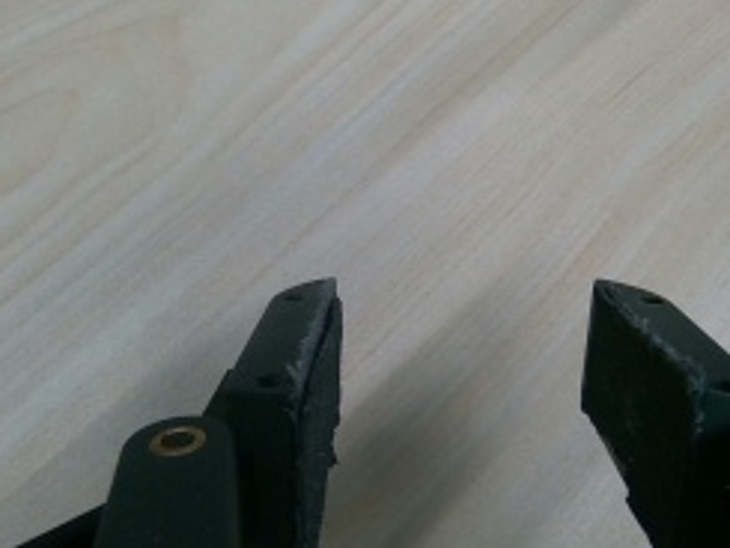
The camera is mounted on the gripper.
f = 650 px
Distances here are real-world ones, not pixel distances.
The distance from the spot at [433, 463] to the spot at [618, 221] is 7.1 cm.
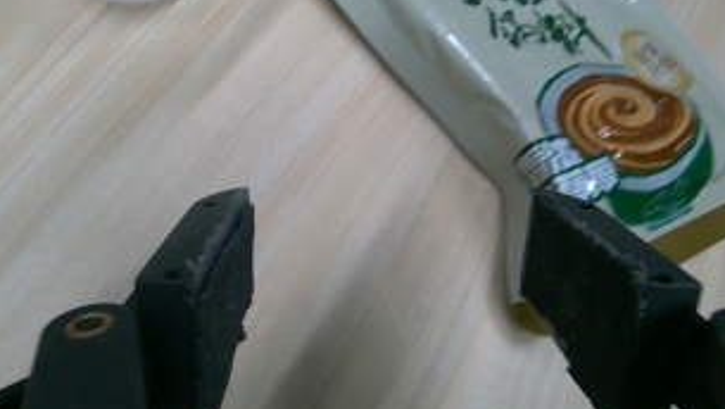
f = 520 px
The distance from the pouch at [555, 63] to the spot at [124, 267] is 14.1 cm.
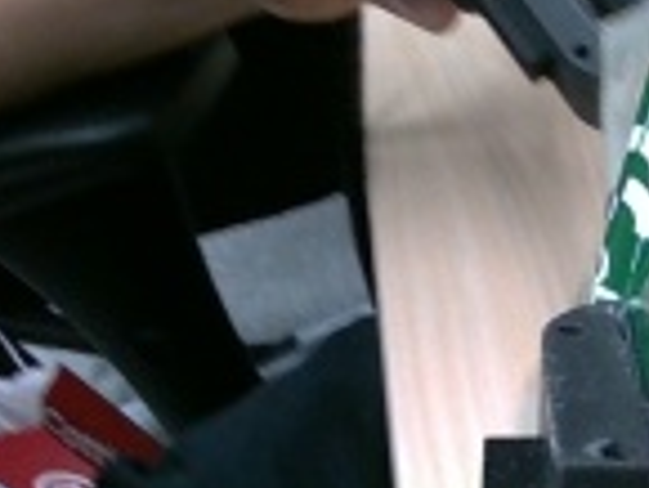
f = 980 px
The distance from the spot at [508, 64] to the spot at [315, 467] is 17.4 cm.
